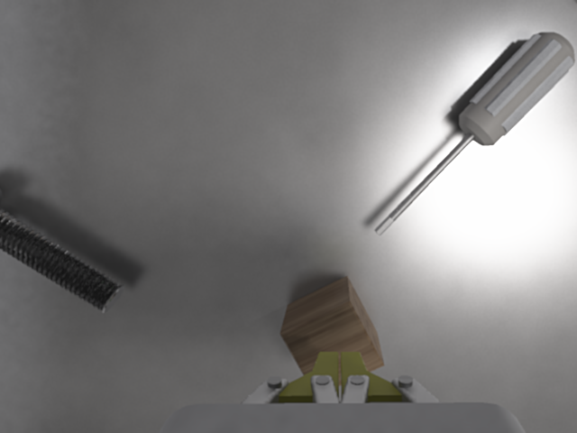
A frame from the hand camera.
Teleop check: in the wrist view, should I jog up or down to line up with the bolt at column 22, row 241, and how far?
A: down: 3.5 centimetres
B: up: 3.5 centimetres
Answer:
B
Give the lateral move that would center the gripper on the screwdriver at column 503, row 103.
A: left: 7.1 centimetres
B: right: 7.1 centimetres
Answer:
B
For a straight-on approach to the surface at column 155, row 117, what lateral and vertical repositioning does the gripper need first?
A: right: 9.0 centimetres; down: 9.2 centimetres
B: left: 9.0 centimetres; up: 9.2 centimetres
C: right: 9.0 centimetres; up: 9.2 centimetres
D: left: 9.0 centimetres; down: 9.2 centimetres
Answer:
B
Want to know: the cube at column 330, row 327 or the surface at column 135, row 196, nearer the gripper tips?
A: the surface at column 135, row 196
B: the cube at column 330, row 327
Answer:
B
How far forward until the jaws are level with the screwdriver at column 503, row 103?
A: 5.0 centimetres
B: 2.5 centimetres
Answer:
A
